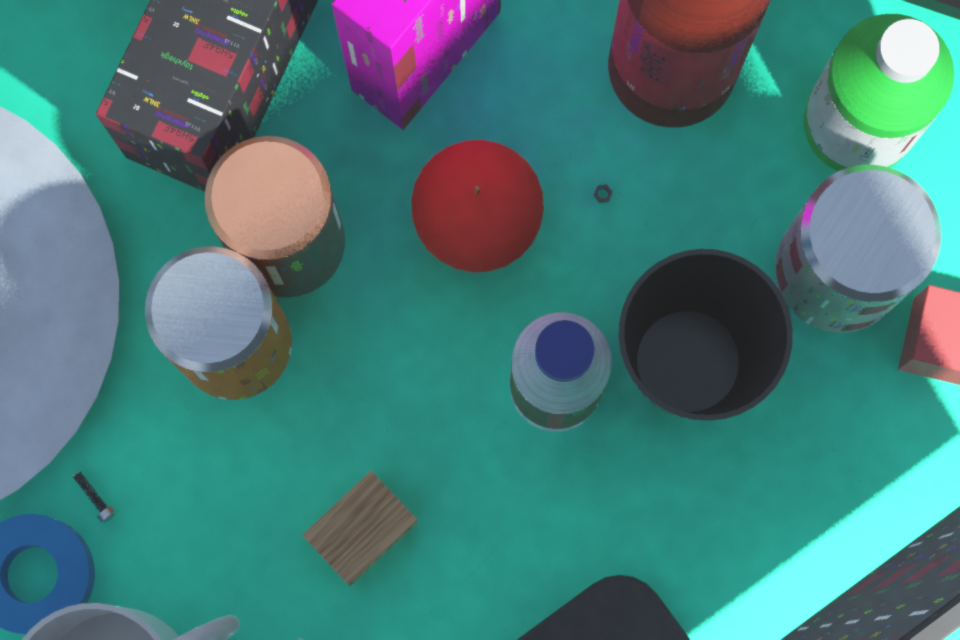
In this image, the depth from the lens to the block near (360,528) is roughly 1.17 m.
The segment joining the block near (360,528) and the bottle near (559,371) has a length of 0.17 m.
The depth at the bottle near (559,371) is 1.06 m.
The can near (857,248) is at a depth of 1.10 m.
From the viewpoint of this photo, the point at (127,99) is 1.13 m away.
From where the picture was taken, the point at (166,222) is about 1.22 m away.
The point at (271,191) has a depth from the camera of 1.10 m.
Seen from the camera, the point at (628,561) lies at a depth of 1.19 m.
